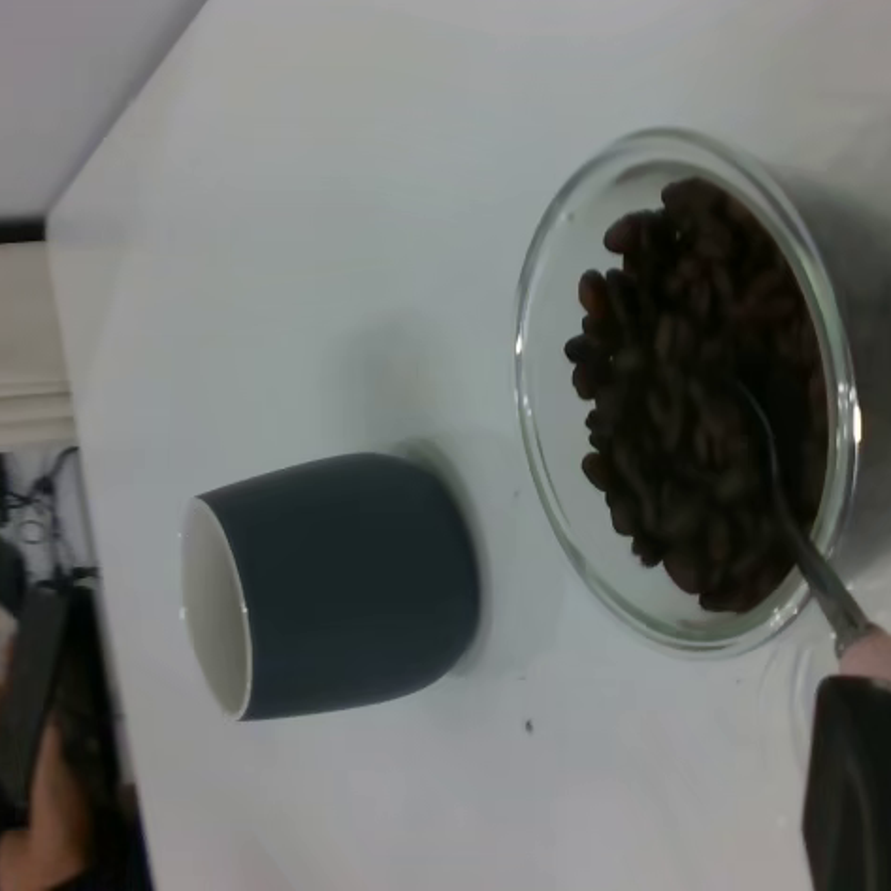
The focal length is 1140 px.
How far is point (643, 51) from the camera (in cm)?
31.0
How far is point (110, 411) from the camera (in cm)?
87.2
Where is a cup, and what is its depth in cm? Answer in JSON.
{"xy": [330, 571], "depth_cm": 38.4}
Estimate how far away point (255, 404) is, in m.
0.603
